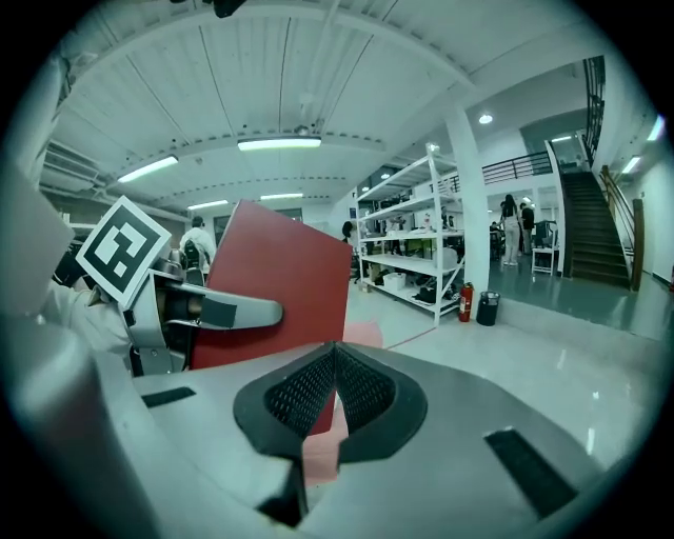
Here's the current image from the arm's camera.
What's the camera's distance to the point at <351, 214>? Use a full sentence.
In this image, the depth of the point at <351, 214> is roughly 5.82 m.

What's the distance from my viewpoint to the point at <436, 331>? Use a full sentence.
Seen from the camera, the point at <436, 331> lies at a depth of 1.43 m.

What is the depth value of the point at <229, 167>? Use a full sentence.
The z-distance from the camera to the point at <229, 167> is 2.55 m.

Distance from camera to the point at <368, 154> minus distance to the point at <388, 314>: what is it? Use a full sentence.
The point at <368, 154> sits deeper in the scene than the point at <388, 314>, by 0.87 m.

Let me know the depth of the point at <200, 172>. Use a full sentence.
From the viewpoint of this photo, the point at <200, 172> is 2.34 m away.

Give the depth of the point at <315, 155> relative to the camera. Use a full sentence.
Judging by eye, the point at <315, 155> is 2.72 m from the camera.

